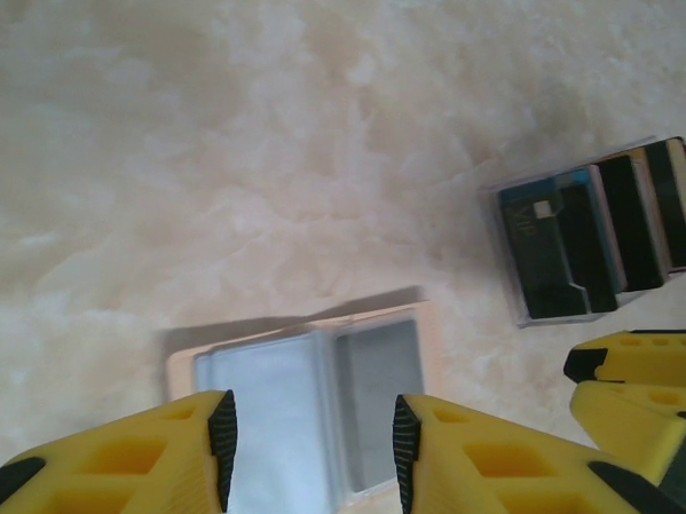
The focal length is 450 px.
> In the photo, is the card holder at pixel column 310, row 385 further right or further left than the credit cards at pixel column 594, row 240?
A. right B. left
B.
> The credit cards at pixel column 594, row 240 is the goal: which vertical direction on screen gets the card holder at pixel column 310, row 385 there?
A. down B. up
B.
